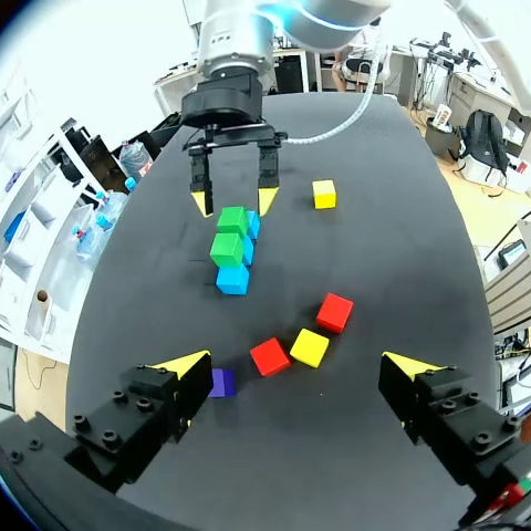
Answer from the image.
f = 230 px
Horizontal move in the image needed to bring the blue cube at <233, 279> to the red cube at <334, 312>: right.
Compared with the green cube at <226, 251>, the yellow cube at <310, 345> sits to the right in the photo.
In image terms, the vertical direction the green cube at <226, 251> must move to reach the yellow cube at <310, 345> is down.
